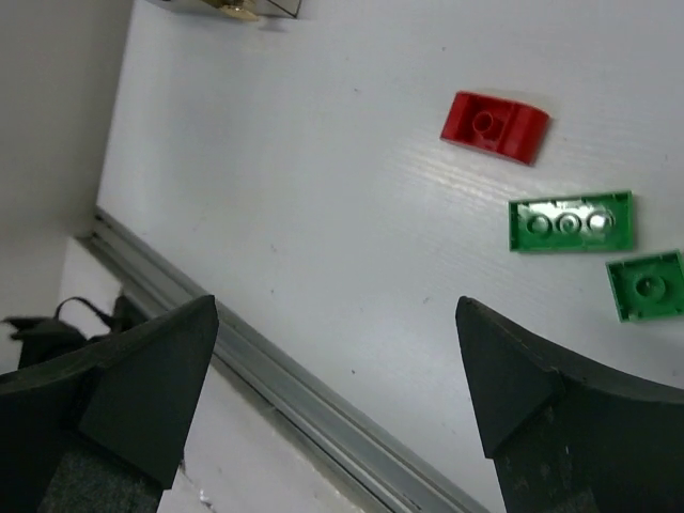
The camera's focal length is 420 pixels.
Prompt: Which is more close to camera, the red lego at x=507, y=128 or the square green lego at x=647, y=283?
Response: square green lego

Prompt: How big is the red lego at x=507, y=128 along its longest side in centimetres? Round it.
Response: 6

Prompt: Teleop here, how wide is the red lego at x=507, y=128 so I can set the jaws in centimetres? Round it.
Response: 3

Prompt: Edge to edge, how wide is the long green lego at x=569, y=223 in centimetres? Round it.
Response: 3

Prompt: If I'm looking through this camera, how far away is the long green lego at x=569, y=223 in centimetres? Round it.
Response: 24

